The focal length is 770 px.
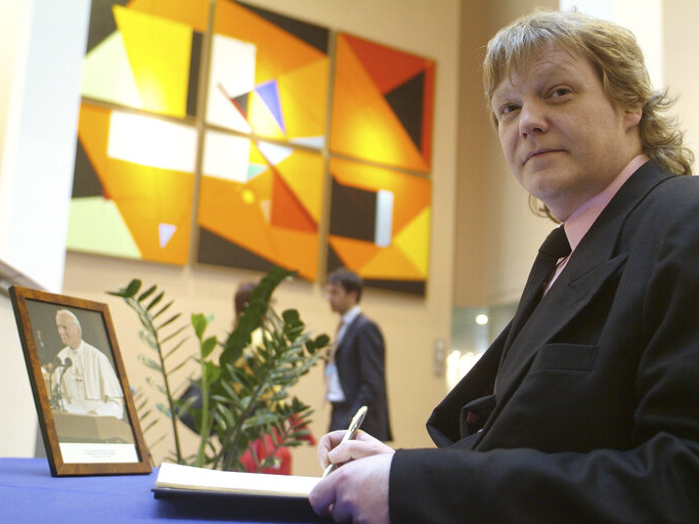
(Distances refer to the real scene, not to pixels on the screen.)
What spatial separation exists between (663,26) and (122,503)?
273cm

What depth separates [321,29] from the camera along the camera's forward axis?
23.5ft

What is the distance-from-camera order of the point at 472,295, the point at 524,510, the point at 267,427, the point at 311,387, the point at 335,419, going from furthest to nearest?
1. the point at 472,295
2. the point at 311,387
3. the point at 335,419
4. the point at 267,427
5. the point at 524,510

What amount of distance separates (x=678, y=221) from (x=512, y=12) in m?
7.17

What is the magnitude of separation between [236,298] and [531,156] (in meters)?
2.81

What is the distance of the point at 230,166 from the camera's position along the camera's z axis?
6.49m

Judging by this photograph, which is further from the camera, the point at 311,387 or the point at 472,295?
the point at 472,295

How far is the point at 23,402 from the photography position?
2.82m

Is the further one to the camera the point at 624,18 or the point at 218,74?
the point at 218,74

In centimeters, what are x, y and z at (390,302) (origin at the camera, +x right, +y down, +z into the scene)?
(38, 38, 715)

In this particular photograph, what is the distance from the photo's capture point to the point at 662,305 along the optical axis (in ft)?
3.16

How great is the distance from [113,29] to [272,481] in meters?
5.71

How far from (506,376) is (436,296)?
6.26m

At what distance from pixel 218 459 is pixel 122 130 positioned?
158 inches

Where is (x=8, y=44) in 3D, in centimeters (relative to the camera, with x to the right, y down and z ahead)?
(-147, -94, 334)

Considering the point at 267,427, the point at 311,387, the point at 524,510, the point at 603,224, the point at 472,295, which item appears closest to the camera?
the point at 524,510

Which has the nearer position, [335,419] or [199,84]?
[335,419]

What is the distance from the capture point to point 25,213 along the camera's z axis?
11.8ft

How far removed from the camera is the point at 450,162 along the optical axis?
7.77m

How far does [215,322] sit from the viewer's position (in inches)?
247

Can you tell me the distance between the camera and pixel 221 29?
6.62 metres

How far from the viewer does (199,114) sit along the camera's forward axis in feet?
21.2

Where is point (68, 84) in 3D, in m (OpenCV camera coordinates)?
(-1.35, -0.85, 3.71)
